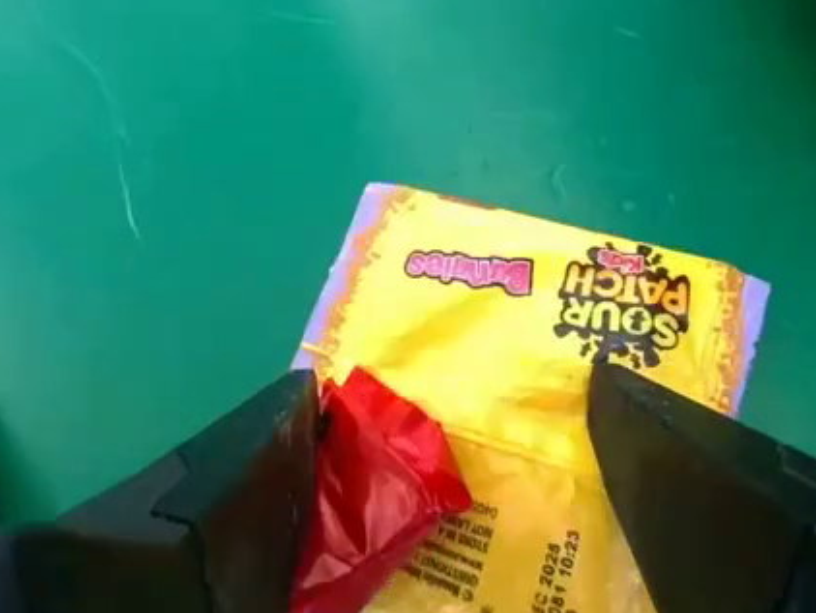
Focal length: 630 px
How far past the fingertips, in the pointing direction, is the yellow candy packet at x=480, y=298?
0.009 m

